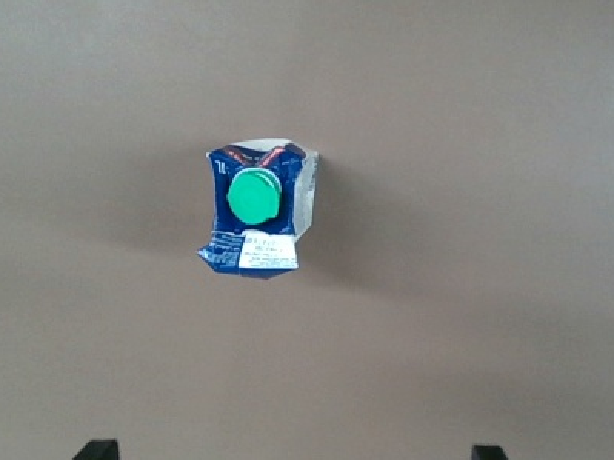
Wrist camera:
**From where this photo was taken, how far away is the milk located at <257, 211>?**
36.1 cm

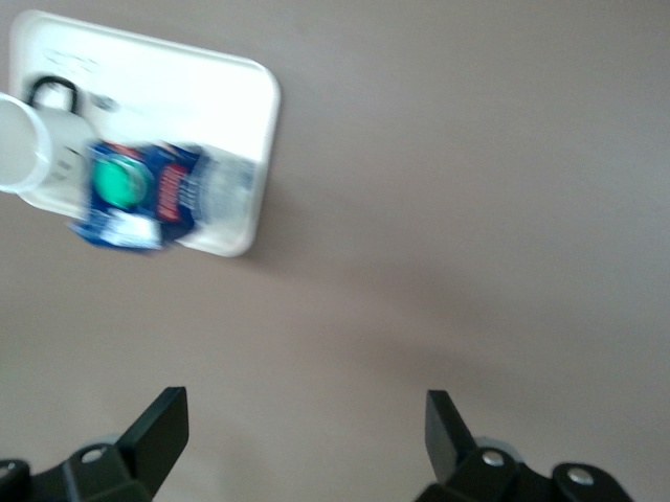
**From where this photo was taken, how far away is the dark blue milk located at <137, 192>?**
28.0 cm

